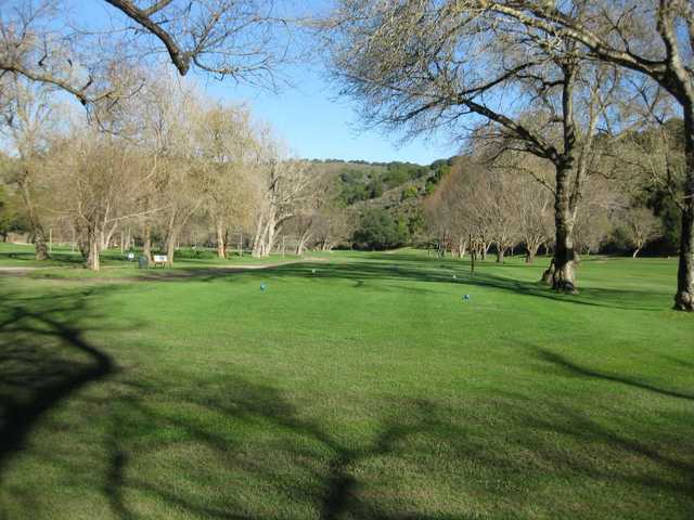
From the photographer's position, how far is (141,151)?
31641mm

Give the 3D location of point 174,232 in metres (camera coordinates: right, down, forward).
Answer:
(-11.97, -1.91, 39.91)

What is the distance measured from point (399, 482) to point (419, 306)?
11332mm

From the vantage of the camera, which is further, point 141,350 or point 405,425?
point 141,350

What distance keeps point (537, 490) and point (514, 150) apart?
19.6 m

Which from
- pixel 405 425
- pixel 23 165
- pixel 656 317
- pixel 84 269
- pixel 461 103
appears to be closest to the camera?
pixel 405 425

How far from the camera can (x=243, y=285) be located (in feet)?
68.7

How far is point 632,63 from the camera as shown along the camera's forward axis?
1330 cm

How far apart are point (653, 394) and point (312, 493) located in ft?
16.2

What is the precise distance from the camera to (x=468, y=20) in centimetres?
1096

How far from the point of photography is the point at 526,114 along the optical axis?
23984mm

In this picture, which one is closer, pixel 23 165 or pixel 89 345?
pixel 89 345

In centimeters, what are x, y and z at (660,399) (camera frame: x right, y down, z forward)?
(371, 164, 680)

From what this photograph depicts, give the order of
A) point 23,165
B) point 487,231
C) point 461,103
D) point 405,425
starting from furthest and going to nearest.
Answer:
point 487,231 → point 23,165 → point 461,103 → point 405,425

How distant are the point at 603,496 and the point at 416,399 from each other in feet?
8.75

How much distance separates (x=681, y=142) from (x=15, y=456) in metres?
25.5

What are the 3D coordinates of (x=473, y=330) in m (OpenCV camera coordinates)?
(2.55, 1.43, 11.62)

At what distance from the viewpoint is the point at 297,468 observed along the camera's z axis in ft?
14.6

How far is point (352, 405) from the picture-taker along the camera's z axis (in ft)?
20.4

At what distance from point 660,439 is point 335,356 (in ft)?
15.3

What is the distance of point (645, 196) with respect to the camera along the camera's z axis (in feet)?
201

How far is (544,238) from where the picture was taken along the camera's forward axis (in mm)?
63781

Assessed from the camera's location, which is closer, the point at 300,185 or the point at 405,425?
the point at 405,425
